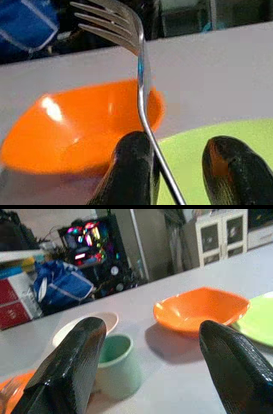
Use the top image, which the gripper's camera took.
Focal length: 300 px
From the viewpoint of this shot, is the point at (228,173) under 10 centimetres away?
Yes
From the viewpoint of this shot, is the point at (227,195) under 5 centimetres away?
No
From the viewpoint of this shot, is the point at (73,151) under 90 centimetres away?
Yes
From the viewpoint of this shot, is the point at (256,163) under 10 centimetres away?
Yes
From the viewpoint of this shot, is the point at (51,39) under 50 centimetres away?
No
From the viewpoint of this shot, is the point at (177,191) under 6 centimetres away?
No
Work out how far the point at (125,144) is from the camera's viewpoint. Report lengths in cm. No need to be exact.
9 centimetres
